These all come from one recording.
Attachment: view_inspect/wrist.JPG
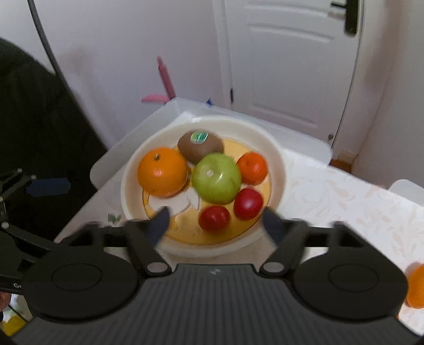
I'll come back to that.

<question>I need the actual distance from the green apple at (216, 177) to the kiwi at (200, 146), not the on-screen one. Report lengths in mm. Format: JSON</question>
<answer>{"result_mm": 59}</answer>
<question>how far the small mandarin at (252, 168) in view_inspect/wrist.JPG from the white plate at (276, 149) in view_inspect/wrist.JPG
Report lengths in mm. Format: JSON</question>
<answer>{"result_mm": 43}</answer>
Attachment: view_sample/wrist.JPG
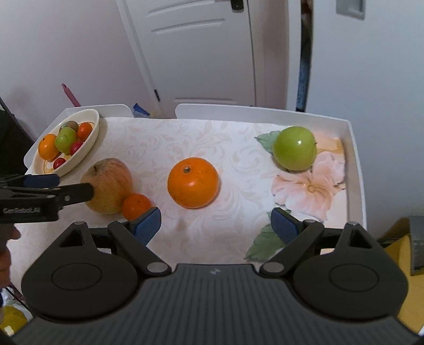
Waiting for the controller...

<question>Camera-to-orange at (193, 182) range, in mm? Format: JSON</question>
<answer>{"result_mm": 199}</answer>
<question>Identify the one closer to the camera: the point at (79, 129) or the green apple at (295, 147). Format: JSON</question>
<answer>{"result": "green apple at (295, 147)"}</answer>
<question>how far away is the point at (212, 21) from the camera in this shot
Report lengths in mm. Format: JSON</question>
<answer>{"result_mm": 878}</answer>
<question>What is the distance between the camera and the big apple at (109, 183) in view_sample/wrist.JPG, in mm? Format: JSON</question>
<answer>{"result_mm": 198}</answer>
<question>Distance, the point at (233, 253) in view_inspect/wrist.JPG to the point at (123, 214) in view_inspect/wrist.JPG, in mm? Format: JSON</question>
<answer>{"result_mm": 143}</answer>
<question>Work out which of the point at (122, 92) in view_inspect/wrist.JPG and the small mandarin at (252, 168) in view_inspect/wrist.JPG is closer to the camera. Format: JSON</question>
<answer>{"result": "small mandarin at (252, 168) in view_inspect/wrist.JPG"}</answer>
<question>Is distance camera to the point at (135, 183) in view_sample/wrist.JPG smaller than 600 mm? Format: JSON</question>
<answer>{"result": true}</answer>
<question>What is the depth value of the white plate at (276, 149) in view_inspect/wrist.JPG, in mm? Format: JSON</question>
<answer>{"result_mm": 231}</answer>
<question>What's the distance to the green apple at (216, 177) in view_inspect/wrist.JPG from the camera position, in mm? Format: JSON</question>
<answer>{"result_mm": 192}</answer>
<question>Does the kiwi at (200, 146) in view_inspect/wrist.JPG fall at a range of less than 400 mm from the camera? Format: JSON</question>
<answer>{"result": true}</answer>
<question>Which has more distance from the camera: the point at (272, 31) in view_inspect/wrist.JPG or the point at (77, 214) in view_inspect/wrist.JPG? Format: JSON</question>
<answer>{"result": "point at (272, 31) in view_inspect/wrist.JPG"}</answer>
